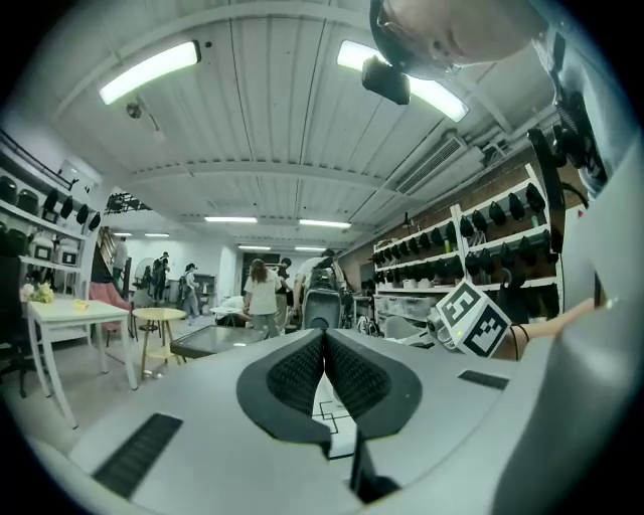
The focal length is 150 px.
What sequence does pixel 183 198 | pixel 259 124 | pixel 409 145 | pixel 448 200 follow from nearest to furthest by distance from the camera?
pixel 259 124 → pixel 409 145 → pixel 448 200 → pixel 183 198

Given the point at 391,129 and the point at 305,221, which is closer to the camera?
the point at 391,129

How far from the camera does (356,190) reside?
294.2cm

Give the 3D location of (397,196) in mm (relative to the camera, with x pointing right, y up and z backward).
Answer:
(1723, 1291, -3052)

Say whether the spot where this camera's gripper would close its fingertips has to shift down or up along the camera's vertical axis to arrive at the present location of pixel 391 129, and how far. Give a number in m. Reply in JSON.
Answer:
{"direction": "up", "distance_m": 1.669}

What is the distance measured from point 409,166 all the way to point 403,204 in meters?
1.361

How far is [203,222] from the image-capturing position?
12.239 ft

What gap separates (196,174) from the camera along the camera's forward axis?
6.323 feet

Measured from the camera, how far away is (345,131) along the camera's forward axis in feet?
5.364

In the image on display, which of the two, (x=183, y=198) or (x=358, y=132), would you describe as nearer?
(x=358, y=132)

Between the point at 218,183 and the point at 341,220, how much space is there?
3276 millimetres

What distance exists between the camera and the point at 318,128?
1604 mm

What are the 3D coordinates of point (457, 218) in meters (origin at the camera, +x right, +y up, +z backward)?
(1.723, 0.451, -1.507)

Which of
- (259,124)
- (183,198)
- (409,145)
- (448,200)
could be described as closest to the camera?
(259,124)

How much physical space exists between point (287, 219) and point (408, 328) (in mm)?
3882

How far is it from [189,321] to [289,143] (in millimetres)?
4629

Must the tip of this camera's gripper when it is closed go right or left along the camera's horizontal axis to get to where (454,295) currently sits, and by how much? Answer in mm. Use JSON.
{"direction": "right", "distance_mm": 192}

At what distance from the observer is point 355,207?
3.662 metres

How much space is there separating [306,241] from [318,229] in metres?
0.764

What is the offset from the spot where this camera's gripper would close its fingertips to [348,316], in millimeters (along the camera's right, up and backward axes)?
(736, -1586, -3705)

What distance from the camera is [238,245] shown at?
4.787m

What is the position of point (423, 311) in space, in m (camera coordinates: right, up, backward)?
(1.548, -0.860, -1.963)

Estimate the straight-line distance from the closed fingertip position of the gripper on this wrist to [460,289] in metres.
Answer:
0.208

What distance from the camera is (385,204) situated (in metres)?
3.443

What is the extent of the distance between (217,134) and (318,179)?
1.648 m

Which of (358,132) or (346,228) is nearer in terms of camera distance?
(358,132)

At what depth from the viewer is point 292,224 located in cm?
427.8
